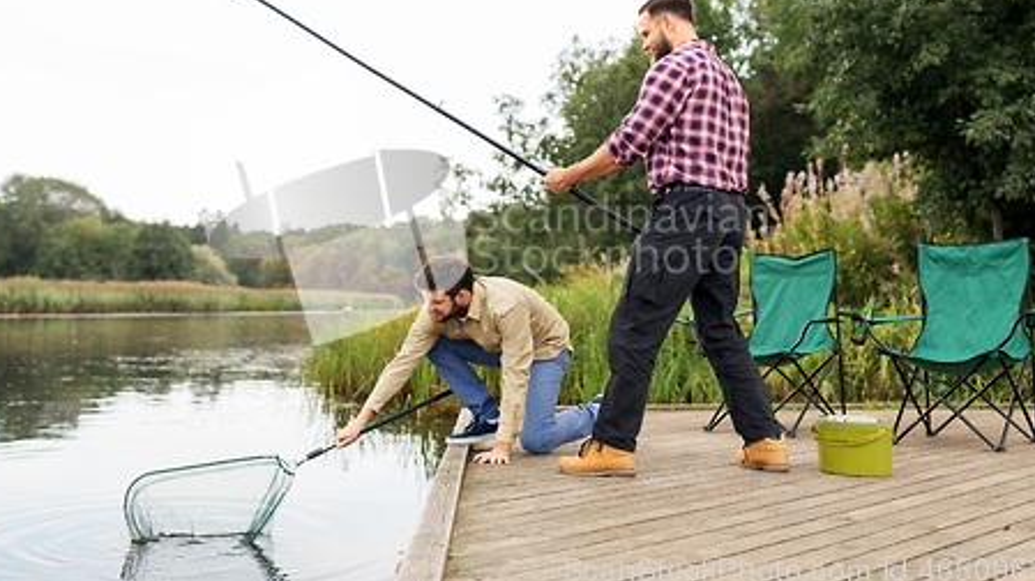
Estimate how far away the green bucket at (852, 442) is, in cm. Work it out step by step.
Endpoints: (812, 434), (893, 434)
Physical span ~ 26.9 cm
Apparent span = 893 - 812 = 81 px
Focal length ~ 920 px
Distance from the camera = focal length * physical span / apparent span = 920 * 26.9 / 81 = 305.5 cm
